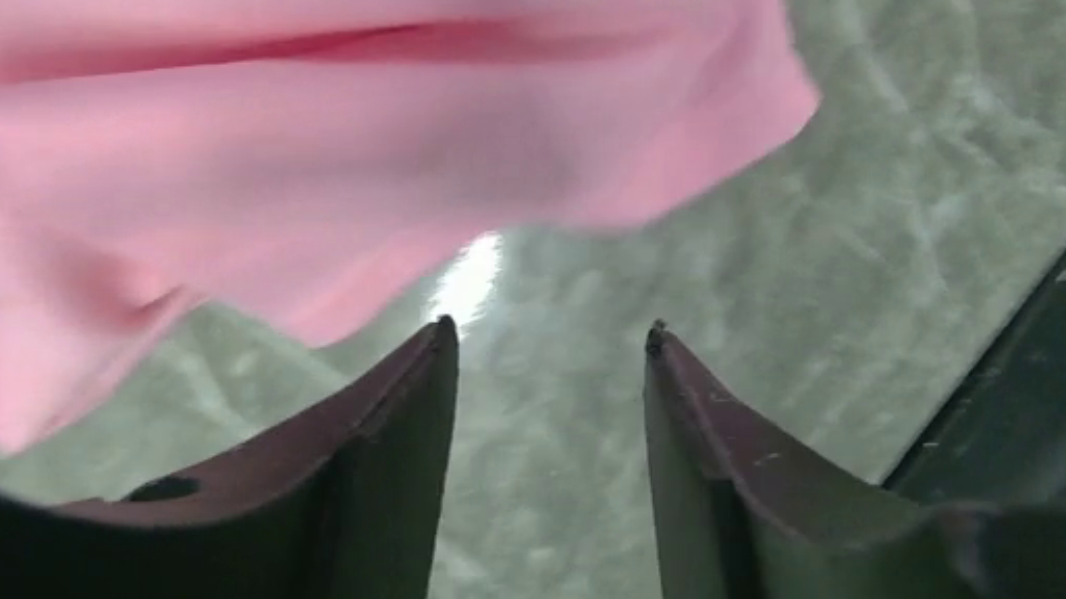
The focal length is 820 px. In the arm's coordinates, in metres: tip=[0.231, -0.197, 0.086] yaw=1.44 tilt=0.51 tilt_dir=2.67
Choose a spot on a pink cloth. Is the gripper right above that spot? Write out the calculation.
Pink cloth: pixel (287, 19)
Where the gripper would land: (512, 206)
Gap right in the picture ~ -0.049 m
Gap up in the picture ~ 0.051 m
Picture right, in the arm's axes = (cos(yaw), sin(yaw)) = (cos(1.44), sin(1.44)) = (0.130, 0.991)
Picture up, in the arm's axes = (-sin(yaw), cos(yaw)) = (-0.991, 0.130)
Move = gap right * picture right + gap up * picture up = -0.049 * (0.130, 0.991) + 0.051 * (-0.991, 0.130) = (-0.057, -0.042) m
New position = tip + move = (0.231, -0.197) + (-0.057, -0.042) = (0.174, -0.239) m
Length of the move = sqrt((-0.057)**2 + (-0.042)**2) = 0.071 m
Lined up (within 0.02 m)? 0.071 >= 0.02, so no
